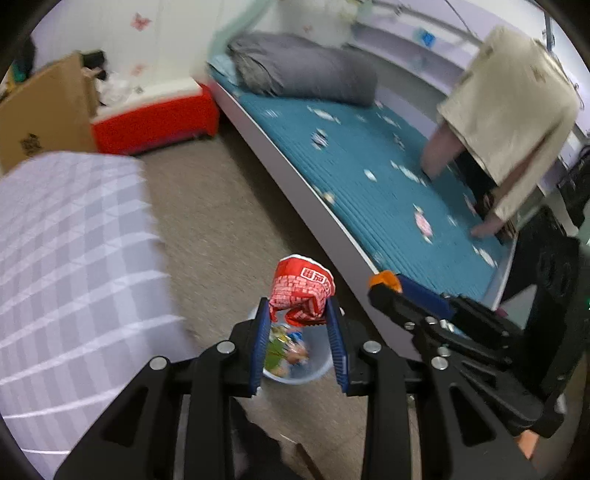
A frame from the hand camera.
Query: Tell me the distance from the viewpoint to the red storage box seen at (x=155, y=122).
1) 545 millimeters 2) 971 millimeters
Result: 2
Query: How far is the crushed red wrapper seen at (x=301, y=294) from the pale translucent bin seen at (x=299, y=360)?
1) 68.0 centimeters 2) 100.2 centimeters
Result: 1
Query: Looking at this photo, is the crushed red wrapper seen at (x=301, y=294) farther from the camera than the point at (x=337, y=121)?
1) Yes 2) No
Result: 2
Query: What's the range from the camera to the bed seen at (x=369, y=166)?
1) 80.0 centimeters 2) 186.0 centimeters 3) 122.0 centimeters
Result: 1
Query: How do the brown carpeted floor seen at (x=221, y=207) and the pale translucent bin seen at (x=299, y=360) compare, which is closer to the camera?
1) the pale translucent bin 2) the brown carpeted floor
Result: 1
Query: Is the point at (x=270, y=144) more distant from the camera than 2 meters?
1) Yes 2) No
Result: 2
